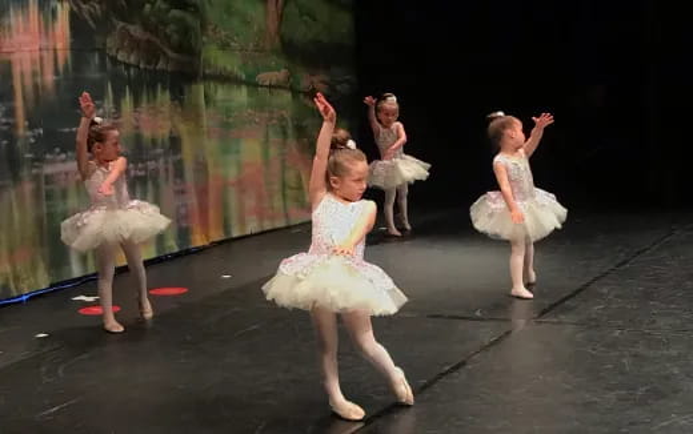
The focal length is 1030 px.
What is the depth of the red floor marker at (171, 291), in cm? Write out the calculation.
Opposite edges: (149, 291), (187, 291)
True size parallel to the image plane ≈ 24.0 cm
Apparent size = 187 - 149 = 38 px
Depth = focal length * true size / apparent size = 1030 * 24.0 / 38 = 650.5 cm
